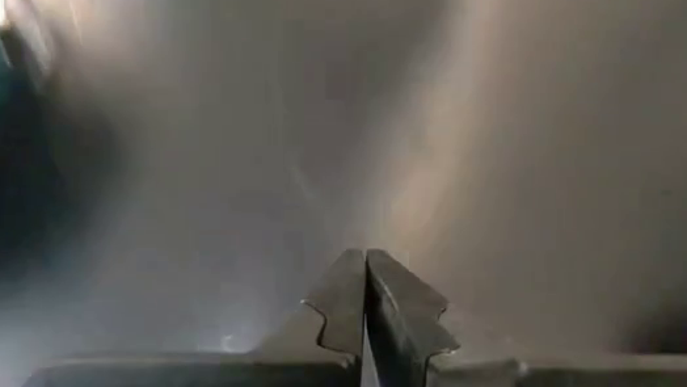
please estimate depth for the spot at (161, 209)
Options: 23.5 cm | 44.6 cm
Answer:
23.5 cm
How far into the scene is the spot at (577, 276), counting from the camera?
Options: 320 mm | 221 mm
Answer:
221 mm
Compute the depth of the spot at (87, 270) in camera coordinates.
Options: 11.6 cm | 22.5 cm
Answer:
22.5 cm
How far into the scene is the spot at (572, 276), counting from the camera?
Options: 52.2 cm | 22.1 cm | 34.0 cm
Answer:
22.1 cm
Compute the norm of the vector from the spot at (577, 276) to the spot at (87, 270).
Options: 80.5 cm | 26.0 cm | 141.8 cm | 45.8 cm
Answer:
26.0 cm
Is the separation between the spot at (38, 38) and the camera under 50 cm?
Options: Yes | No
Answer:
Yes
